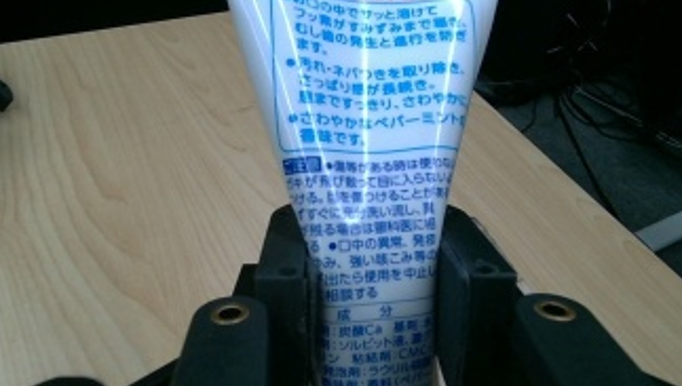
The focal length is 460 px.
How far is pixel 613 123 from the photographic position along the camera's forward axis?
5.162ft

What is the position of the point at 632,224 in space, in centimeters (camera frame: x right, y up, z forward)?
(80.4, -8.8, 128.1)

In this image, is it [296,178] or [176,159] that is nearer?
[296,178]

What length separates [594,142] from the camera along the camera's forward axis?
4.911 ft

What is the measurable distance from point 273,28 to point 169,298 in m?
0.233

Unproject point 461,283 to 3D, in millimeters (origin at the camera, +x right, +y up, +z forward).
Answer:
(19, -14, 73)

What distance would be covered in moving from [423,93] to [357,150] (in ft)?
0.049

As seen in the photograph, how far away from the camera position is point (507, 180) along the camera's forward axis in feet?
1.267

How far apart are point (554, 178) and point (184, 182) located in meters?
0.304

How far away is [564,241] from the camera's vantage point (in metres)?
0.352

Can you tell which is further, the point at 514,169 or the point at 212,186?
the point at 514,169

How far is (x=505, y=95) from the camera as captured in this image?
1589 mm

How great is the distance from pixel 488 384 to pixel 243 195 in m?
0.275

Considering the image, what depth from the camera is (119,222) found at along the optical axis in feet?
0.985

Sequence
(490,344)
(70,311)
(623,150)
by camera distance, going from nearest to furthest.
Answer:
(490,344) < (70,311) < (623,150)

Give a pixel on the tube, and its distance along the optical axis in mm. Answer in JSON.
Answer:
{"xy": [372, 142], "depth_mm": 80}

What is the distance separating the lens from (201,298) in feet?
0.901

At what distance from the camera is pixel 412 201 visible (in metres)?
0.081
